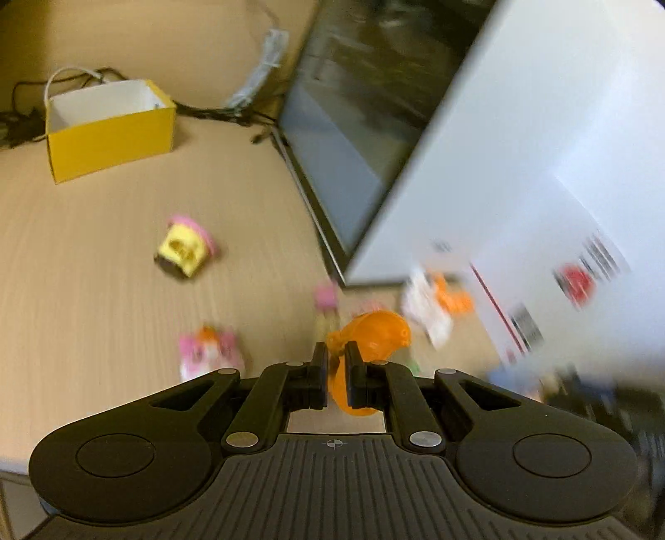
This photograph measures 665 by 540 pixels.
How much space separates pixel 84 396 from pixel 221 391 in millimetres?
223

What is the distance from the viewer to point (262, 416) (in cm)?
6.8

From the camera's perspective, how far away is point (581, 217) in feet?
0.83

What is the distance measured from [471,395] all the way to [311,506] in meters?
0.06

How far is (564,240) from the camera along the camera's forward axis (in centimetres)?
27.2

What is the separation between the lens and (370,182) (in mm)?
278

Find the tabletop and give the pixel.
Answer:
[104, 270]

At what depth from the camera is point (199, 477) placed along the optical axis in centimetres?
4.5

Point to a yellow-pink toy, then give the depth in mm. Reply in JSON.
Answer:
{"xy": [185, 249], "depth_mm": 255}

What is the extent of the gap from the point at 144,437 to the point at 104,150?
16.23 inches

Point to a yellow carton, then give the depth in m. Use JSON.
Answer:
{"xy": [110, 133], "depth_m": 0.289}

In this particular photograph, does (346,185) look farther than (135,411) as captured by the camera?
Yes

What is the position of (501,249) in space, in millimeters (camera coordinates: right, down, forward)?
(206, -31, 349)

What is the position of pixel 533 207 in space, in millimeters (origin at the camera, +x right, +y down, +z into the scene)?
(232, -77, 306)

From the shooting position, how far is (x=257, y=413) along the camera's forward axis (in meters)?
0.07

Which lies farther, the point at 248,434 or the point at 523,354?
the point at 523,354

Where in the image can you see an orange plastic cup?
(368, 345)

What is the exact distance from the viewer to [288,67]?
1.522 ft

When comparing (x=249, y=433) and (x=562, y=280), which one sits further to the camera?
(x=562, y=280)

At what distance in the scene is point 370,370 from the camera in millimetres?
104

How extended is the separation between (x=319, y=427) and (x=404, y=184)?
8.22 inches
